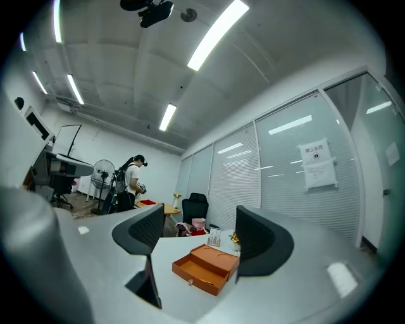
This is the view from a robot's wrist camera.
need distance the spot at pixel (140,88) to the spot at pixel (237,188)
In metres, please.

3.62

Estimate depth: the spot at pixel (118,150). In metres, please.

2.87

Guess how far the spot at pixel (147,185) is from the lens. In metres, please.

3.12

